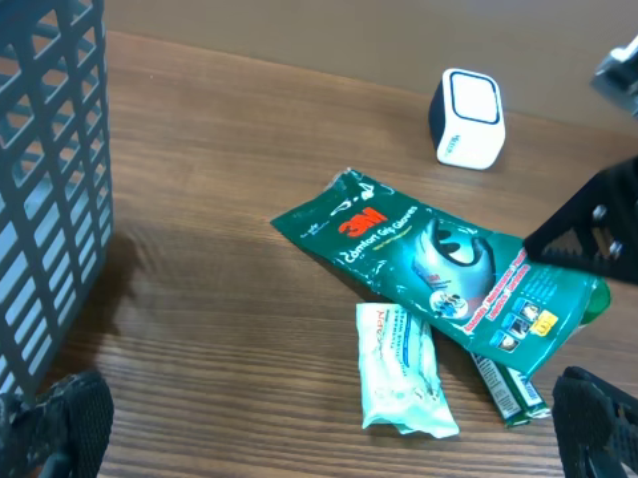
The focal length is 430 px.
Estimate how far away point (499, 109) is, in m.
0.603
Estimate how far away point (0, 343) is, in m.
0.225
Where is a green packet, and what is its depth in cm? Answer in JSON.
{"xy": [449, 267], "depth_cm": 40.3}
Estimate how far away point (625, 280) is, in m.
0.232
